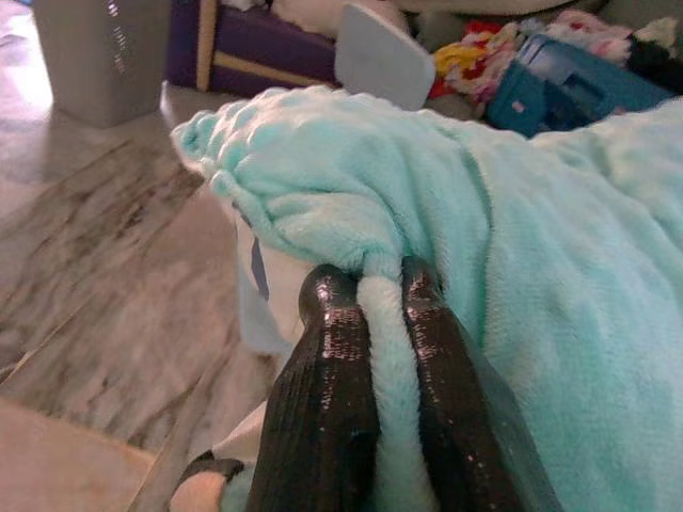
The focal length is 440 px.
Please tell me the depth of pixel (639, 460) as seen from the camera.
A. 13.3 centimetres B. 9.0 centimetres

B

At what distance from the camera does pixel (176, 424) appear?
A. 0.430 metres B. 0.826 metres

B

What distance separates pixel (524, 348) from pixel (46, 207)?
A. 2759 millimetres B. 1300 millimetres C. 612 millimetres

B

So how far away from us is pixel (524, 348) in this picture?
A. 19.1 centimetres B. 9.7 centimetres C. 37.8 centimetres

B

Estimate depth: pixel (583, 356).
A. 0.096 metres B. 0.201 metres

A

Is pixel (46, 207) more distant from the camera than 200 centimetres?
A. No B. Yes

A

